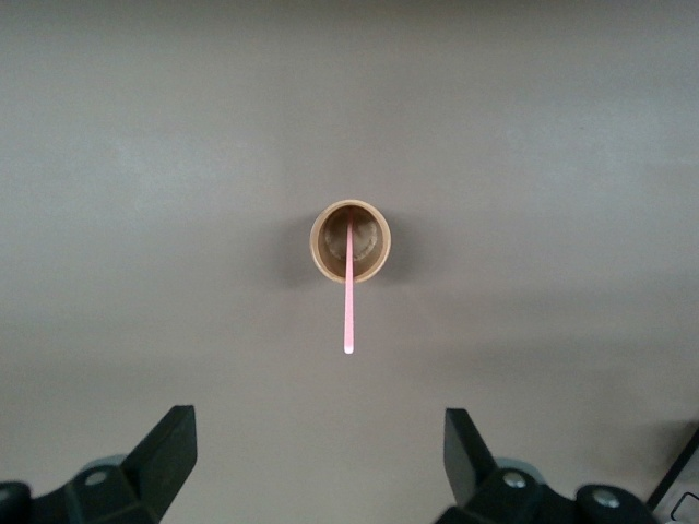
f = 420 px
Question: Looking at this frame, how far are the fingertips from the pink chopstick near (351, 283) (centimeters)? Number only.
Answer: 25.4

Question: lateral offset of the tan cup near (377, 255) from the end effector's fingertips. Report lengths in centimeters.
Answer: right 4.0

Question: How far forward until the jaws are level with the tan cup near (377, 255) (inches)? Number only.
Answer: 11.6

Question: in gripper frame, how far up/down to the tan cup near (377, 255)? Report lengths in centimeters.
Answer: up 3.4

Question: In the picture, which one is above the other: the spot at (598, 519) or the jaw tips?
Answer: the jaw tips

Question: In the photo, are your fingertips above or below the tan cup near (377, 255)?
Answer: below

